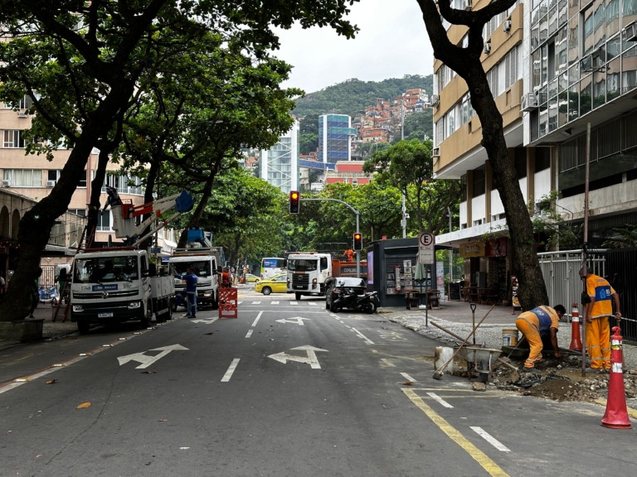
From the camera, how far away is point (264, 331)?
19.6m

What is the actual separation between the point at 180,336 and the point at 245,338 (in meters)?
1.75

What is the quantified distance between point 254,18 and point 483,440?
457 inches

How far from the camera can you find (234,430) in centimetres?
722

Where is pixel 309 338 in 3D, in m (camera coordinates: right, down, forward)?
(-0.23, 2.61, 17.77)

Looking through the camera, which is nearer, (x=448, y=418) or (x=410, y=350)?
(x=448, y=418)

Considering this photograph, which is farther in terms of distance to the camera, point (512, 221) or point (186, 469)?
point (512, 221)

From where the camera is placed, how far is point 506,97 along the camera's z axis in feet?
96.2

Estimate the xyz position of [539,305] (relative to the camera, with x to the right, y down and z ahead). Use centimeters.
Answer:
(409, 125, 1259)

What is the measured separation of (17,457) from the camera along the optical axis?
618 cm

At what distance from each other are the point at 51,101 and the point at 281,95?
8140 millimetres

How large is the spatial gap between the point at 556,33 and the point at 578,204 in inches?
239

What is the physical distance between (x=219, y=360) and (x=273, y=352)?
176 cm

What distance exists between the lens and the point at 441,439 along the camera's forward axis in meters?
7.00

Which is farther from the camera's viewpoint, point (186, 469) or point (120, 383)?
point (120, 383)

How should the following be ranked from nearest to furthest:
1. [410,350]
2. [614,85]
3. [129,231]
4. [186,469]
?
[186,469], [410,350], [614,85], [129,231]

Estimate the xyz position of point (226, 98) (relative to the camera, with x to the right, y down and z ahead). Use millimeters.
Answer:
(-3260, -4956, 24000)

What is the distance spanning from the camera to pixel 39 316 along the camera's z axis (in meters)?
27.0

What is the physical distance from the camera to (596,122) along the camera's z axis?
72.2ft

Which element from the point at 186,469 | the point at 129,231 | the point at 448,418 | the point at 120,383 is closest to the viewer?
the point at 186,469

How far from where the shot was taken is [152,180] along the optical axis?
93.9 feet

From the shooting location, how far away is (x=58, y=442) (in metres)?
6.70

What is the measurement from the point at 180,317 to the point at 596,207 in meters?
15.7
